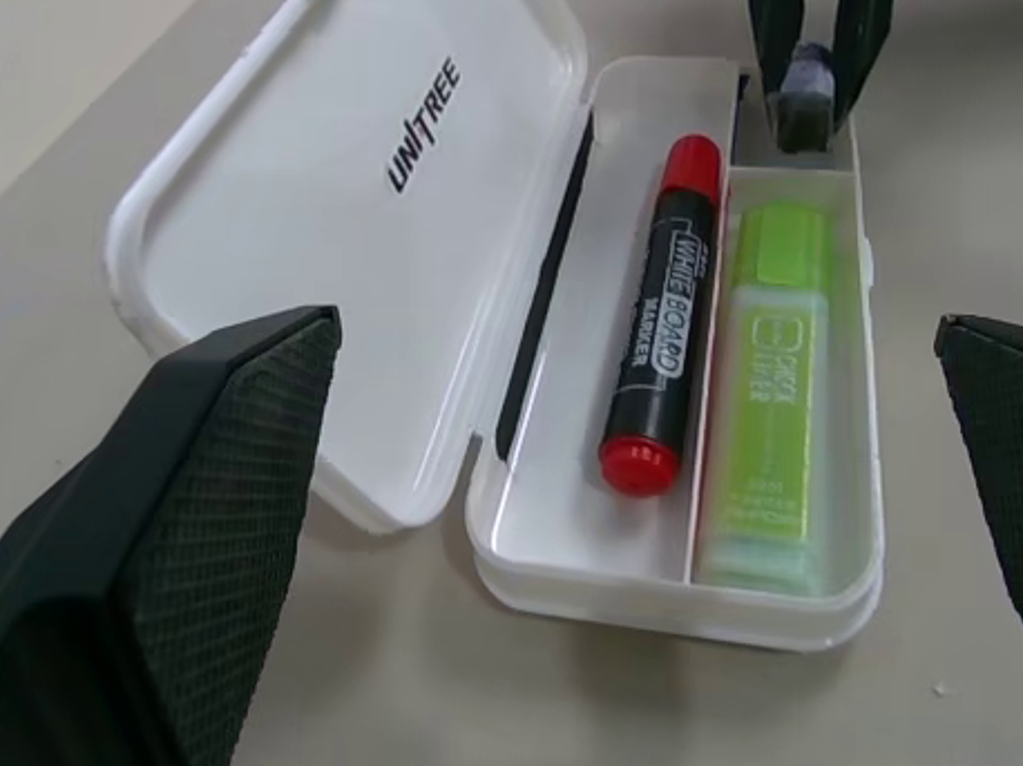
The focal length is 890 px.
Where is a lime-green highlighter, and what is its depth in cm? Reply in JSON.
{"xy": [758, 539], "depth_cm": 18.2}
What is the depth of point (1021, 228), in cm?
25.9
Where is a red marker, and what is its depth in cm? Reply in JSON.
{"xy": [644, 432], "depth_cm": 19.8}
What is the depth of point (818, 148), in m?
0.270
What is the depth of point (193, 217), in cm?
15.5
